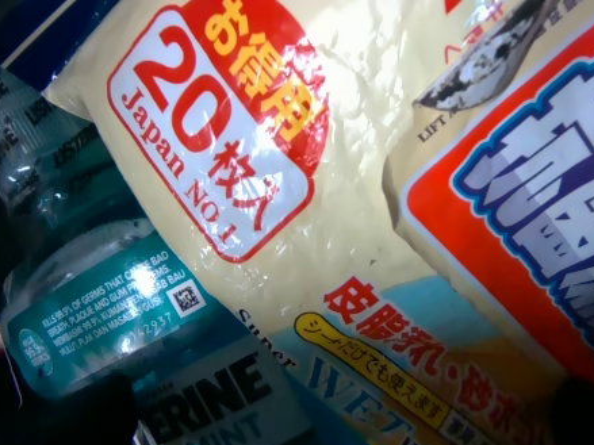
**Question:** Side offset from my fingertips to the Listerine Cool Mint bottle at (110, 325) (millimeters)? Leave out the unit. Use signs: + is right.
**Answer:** -43

